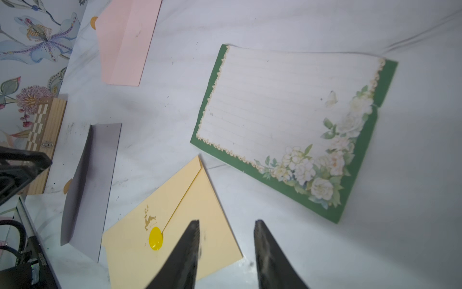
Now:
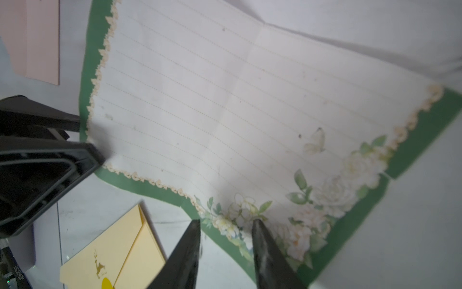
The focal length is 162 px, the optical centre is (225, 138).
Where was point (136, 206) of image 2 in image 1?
[195, 157]
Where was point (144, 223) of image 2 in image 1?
[200, 170]
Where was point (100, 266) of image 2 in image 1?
[150, 218]
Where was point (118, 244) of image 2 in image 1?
[172, 194]
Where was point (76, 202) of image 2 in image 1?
[136, 170]
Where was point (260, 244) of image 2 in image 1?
on the gripper
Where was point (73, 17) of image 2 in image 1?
[162, 46]
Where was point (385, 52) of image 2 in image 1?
[353, 48]
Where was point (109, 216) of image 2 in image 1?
[167, 173]
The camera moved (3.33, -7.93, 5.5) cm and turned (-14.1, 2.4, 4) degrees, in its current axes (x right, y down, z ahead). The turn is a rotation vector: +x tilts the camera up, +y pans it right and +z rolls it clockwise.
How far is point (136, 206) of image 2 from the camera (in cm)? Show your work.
Same point in image 1: (195, 157)
Lens distortion: small, but non-square pixels can throw off triangulation
Depth ≈ 14.4 cm
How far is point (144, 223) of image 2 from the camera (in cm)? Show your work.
Same point in image 1: (200, 170)
Lens distortion: small, but non-square pixels can throw off triangulation
Depth ≈ 14.1 cm
